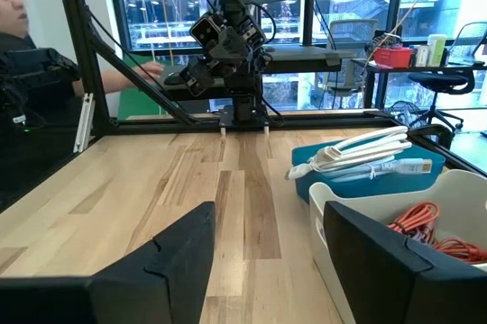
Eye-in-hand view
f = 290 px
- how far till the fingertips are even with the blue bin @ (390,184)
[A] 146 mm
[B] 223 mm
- B
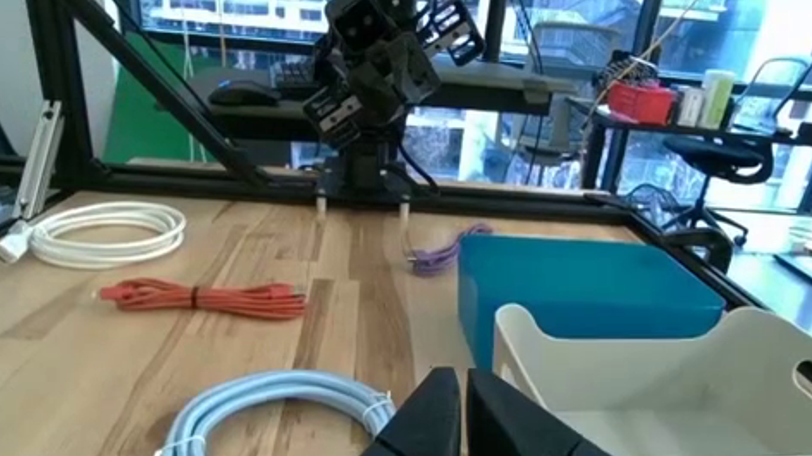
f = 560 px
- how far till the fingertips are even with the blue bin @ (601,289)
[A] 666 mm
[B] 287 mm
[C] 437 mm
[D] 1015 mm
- B
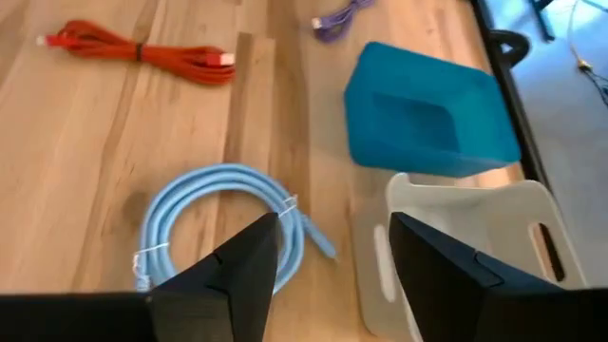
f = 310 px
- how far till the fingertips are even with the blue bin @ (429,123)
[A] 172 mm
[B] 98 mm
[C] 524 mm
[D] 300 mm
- D
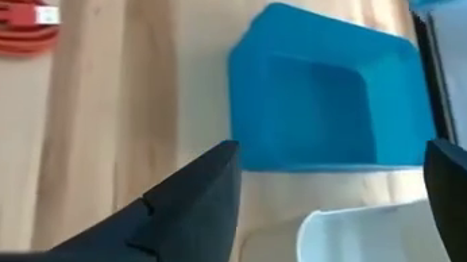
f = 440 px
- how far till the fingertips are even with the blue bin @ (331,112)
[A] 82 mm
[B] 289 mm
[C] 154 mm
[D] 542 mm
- B
